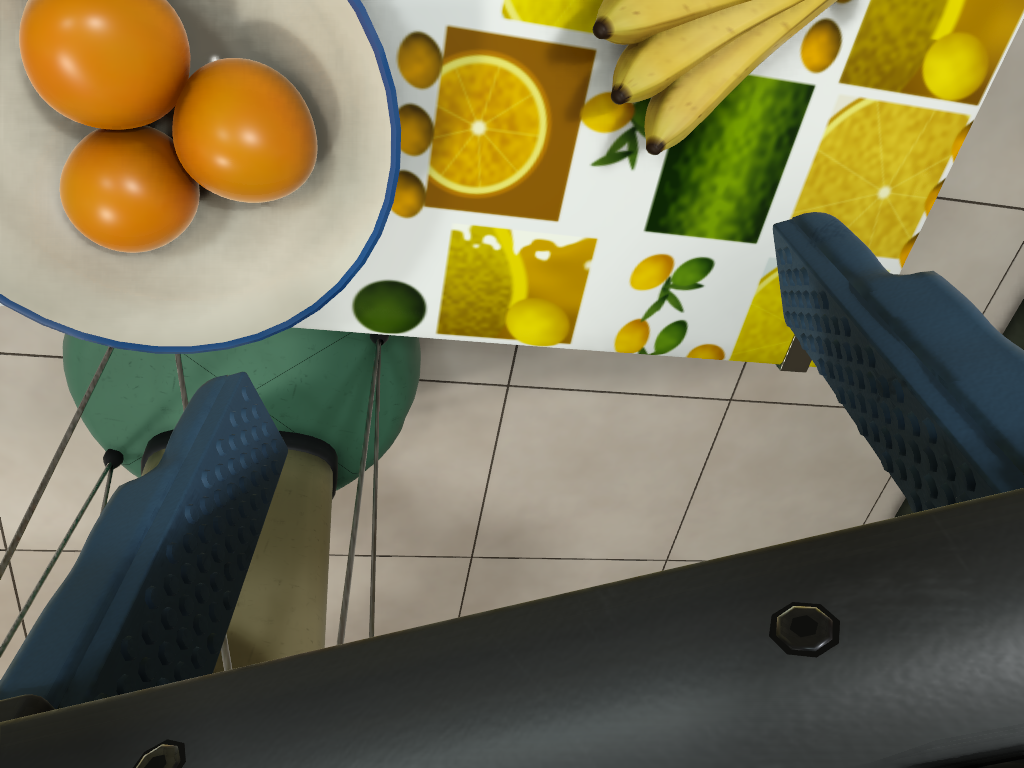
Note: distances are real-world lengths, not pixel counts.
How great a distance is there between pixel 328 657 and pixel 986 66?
1.987 ft

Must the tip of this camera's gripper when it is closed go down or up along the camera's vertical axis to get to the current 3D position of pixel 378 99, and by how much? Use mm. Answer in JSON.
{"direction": "up", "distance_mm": 140}

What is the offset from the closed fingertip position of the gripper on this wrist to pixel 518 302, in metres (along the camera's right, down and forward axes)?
(0.004, -0.050, 0.423)

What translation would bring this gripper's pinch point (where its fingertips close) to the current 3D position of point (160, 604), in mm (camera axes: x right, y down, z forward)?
(-48, 37, -43)

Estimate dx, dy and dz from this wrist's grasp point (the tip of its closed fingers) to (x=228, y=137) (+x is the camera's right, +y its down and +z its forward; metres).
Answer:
(-0.143, -0.117, 0.256)

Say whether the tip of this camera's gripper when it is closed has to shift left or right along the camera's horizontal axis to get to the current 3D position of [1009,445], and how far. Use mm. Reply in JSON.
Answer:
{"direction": "right", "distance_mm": 50}

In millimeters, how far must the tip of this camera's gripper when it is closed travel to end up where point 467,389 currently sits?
1386

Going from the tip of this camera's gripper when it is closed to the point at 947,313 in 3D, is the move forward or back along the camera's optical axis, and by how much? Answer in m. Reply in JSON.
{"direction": "back", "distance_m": 0.049}

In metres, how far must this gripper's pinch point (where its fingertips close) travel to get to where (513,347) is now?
1.346

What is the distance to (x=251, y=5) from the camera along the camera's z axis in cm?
42.7

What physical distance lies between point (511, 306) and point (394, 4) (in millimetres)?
210

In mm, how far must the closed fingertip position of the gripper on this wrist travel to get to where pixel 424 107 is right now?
376

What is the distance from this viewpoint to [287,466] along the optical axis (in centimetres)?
120.5

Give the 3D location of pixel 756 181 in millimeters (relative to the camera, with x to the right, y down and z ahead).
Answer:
(165, -137, 549)

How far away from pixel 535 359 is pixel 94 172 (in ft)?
3.720

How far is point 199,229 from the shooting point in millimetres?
492

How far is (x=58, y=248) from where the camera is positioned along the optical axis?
18.41 inches

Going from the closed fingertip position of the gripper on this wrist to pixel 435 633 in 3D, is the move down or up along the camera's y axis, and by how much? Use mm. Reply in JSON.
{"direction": "down", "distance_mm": 28}

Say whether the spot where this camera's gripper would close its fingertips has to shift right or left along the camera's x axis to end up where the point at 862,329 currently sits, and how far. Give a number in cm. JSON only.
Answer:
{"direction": "right", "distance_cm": 4.6}

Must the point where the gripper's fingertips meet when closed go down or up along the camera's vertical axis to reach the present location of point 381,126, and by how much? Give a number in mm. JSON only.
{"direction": "up", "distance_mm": 129}
